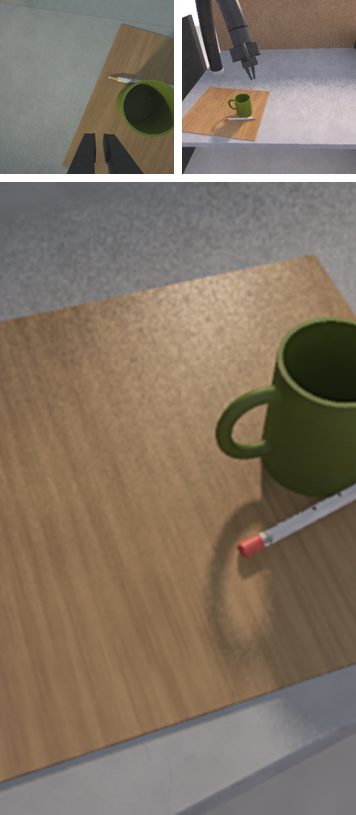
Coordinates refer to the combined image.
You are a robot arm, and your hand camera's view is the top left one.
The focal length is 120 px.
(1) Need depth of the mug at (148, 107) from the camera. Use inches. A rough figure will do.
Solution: About 9 in
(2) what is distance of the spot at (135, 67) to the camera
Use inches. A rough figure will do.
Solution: About 9 in
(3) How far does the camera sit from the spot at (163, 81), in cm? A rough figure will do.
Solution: About 22 cm
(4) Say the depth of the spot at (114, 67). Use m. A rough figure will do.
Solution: About 0.24 m
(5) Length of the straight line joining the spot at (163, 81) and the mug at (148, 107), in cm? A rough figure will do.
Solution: About 6 cm
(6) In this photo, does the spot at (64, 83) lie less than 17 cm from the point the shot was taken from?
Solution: No
